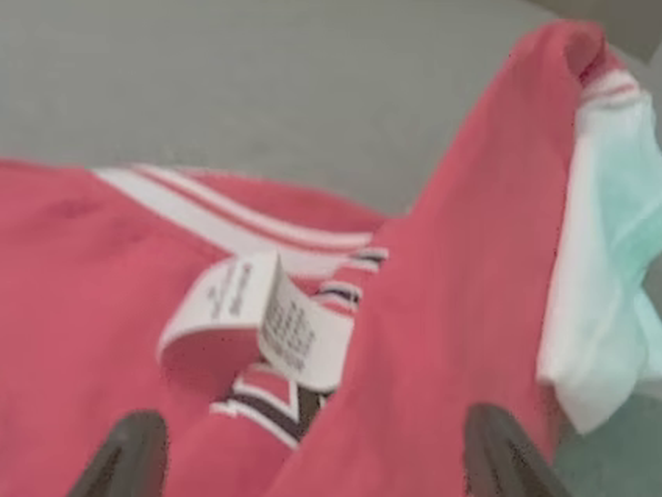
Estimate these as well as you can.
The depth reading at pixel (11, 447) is 162 mm.
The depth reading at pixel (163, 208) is 222 mm.
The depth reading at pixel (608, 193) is 259 mm.
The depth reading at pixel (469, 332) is 204 mm.
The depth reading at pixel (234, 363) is 178 mm.
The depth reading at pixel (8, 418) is 166 mm.
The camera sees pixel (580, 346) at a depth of 210 mm.
